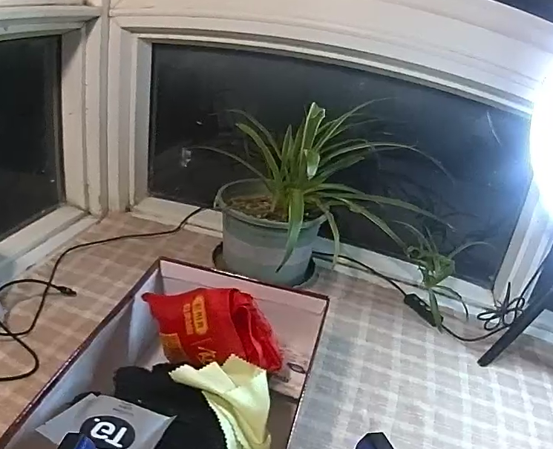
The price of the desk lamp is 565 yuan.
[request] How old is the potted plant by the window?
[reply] I can't tell the plant's age from the photo.
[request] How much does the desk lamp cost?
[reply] The desk lamp costs 565 yuan.
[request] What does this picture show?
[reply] It shows a potted plant with long green leaves by a dark window, next to an open box holding a red item, a pale yellow cloth and other things on a checked surface.
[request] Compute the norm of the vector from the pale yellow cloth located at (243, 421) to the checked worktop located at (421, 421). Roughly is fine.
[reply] Somewhere around 9 inches.
